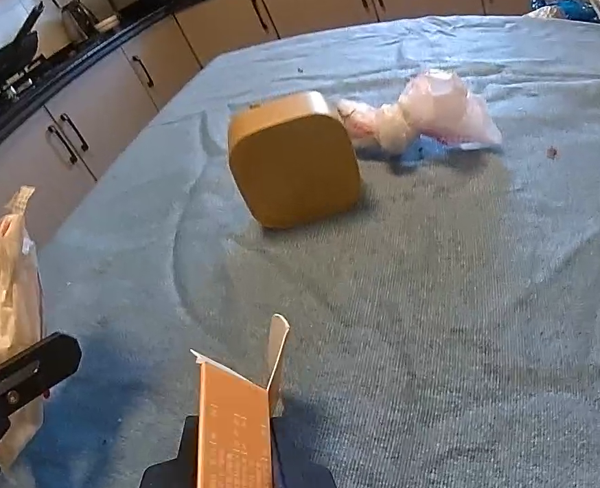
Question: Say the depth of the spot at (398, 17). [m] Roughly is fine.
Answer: About 1.25 m

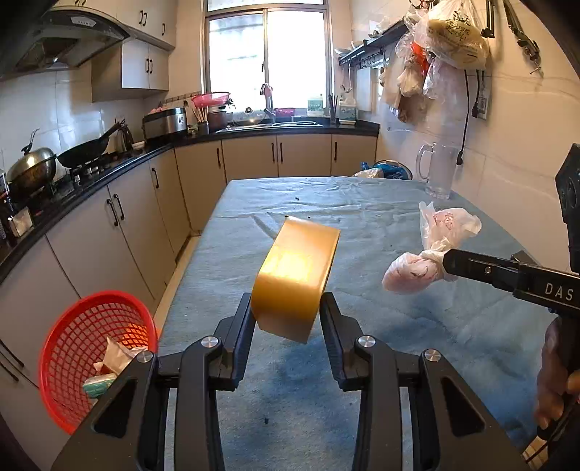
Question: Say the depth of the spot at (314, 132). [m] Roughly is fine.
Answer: About 1.33 m

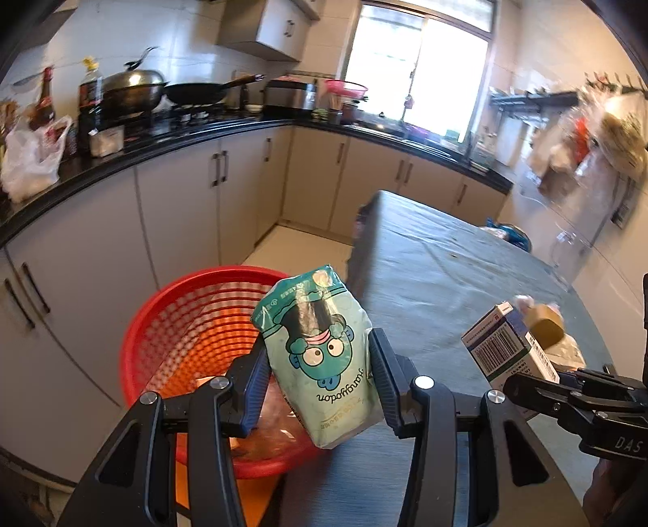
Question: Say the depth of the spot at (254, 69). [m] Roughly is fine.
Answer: About 1.40 m

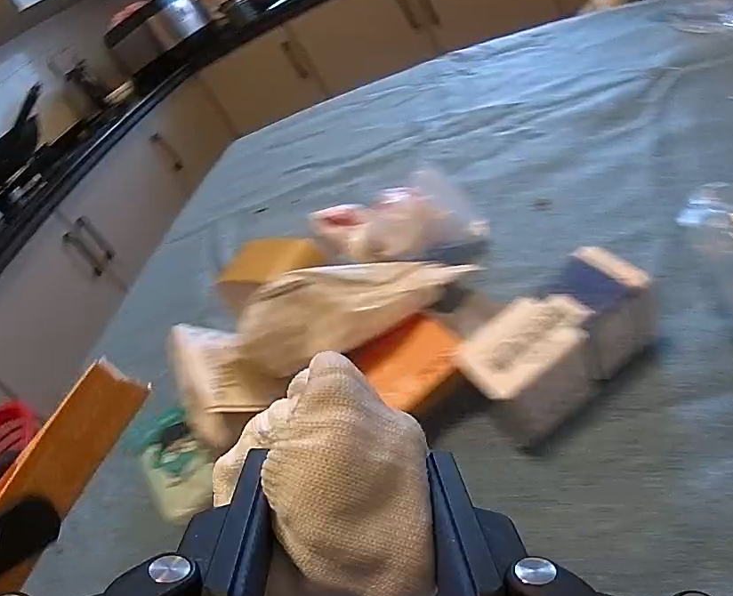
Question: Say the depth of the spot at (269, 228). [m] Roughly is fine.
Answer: About 0.45 m

